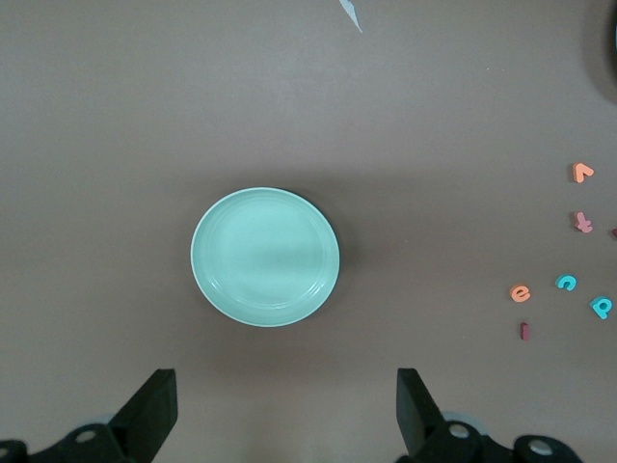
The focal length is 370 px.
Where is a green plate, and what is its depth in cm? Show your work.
Location: (264, 248)
Endpoints: (191, 257), (338, 257)
Span in the image = 338 - 191 = 147 px
Physical span ~ 19.6 cm
Distance = focal length * physical span / span in the image = 370 * 19.6 / 147 = 49.3 cm
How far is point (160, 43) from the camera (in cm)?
44.1
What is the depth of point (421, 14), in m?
0.433
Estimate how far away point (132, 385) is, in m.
0.581
